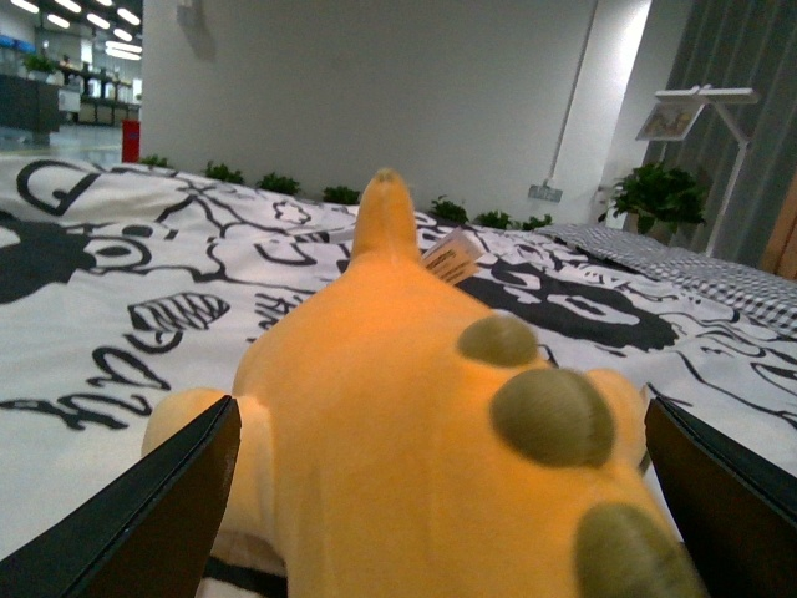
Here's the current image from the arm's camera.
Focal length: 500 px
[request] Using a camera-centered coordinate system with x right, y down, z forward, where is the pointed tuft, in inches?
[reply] [-0.2, -1.7, 9.4]
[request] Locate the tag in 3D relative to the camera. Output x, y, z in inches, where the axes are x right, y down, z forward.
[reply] [1.1, -1.0, 10.2]
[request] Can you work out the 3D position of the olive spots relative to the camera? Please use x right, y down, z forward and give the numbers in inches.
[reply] [1.0, 0.8, 3.3]
